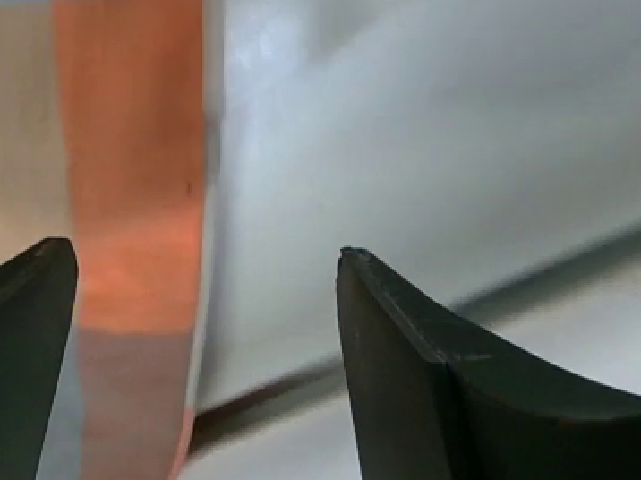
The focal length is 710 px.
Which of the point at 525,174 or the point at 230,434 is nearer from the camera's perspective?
the point at 525,174

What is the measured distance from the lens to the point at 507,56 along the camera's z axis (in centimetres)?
17.9

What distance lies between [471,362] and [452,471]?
0.016 metres

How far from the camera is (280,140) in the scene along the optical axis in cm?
19.1

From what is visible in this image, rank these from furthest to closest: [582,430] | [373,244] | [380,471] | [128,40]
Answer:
[373,244] → [128,40] → [380,471] → [582,430]

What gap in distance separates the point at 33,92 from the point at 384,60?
0.296ft

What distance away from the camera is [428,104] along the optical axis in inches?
7.37

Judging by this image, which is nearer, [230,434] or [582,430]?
[582,430]

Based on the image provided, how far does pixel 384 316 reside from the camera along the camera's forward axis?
105 mm

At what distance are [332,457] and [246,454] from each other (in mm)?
34

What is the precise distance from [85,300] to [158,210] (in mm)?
41

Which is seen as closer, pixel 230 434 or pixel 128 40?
pixel 128 40

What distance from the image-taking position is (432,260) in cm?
22.7

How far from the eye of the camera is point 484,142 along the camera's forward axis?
197 mm

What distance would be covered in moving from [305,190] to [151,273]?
0.053 m

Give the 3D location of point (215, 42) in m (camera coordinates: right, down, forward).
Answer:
(-0.026, -0.049, 0.169)

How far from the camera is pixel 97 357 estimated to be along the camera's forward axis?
23.5 cm

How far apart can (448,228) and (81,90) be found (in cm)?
11.4

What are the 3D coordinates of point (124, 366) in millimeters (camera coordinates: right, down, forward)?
(-67, 43, 238)

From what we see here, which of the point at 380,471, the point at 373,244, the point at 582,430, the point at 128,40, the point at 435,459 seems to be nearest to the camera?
the point at 582,430

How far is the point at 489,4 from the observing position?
169mm

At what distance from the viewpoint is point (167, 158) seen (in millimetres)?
188

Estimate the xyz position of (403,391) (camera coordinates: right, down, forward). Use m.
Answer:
(0.010, 0.019, 0.094)
